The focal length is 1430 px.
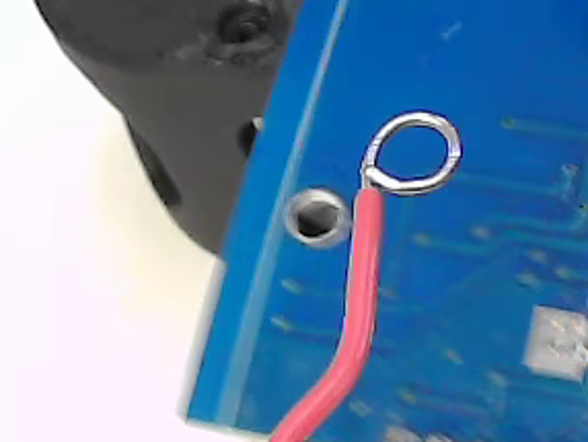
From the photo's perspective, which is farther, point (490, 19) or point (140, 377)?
point (140, 377)

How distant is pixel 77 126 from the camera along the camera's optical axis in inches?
11.71

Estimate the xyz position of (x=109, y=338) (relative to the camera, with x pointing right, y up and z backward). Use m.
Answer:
(-0.036, -0.022, -0.273)

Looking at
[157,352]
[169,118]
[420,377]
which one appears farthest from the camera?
[157,352]

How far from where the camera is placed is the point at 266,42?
0.20 metres

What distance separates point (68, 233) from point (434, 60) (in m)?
0.12

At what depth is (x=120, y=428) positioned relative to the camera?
0.867 ft

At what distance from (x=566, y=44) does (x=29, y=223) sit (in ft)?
0.46

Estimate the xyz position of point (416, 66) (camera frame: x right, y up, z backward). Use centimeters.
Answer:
(1.6, 2.1, -19.0)

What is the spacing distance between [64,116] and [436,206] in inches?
5.45

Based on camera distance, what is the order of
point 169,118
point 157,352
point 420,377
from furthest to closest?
point 157,352, point 169,118, point 420,377

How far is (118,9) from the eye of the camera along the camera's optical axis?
212 millimetres

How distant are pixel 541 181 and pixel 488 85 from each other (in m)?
0.02

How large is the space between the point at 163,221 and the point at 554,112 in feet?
0.38

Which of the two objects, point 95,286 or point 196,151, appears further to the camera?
point 95,286

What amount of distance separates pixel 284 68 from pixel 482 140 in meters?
0.03

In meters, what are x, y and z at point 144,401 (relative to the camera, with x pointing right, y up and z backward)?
(-0.028, -0.034, -0.265)

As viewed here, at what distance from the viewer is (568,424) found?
164 mm

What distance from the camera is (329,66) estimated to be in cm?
19.3

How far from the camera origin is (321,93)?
19.2 centimetres

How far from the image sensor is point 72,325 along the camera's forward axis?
0.907ft

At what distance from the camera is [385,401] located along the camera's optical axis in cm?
17.2
